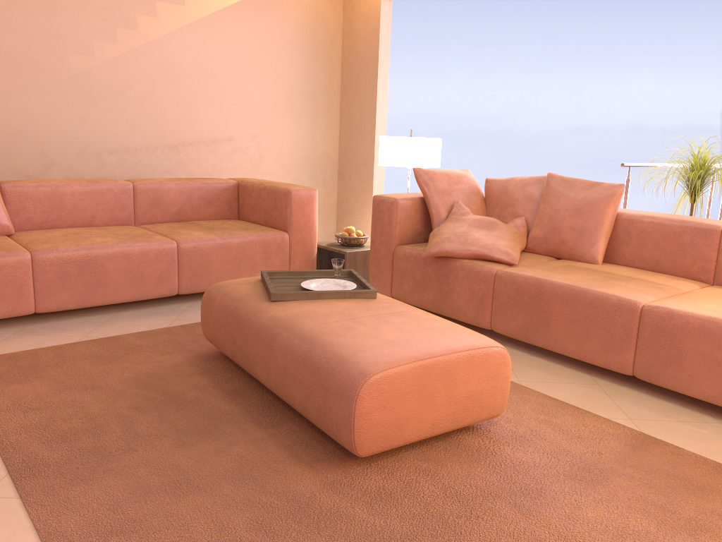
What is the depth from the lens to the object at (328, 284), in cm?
268.7
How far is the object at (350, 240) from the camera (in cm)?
431.5
